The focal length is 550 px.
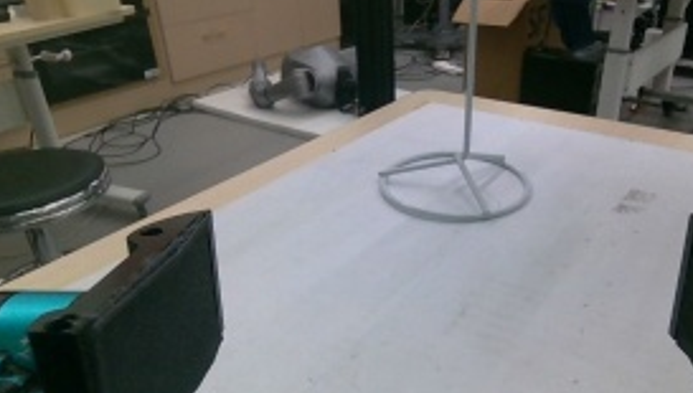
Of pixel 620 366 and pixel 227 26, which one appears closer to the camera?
pixel 620 366

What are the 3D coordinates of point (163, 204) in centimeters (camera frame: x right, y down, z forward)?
(-62.4, 2.8, 195.3)

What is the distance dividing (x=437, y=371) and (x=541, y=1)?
2317mm

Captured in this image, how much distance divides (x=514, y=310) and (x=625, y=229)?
0.145 metres

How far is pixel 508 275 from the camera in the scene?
14.75 inches

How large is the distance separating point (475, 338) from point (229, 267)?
0.611 feet

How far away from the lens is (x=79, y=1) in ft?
4.896

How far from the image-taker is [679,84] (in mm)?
2794

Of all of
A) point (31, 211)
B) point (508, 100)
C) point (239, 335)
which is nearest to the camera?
point (239, 335)

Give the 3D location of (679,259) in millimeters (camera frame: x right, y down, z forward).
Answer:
(240, 46, 377)

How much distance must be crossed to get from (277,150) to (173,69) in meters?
0.940

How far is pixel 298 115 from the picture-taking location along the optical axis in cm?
261.1

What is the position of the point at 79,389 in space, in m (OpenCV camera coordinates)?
(-0.029, 0.021, 0.063)

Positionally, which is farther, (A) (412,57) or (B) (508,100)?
(A) (412,57)

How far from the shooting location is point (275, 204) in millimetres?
492

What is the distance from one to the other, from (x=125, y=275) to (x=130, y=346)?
1.0cm

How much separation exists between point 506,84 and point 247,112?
1.204 m

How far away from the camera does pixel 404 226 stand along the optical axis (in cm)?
44.2

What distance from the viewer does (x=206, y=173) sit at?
2.166 metres

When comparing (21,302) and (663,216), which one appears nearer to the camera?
(21,302)

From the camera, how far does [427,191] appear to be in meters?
0.493

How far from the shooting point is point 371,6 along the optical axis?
1.425m

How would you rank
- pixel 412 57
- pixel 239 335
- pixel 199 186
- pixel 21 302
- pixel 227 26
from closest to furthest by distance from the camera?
1. pixel 21 302
2. pixel 239 335
3. pixel 199 186
4. pixel 227 26
5. pixel 412 57
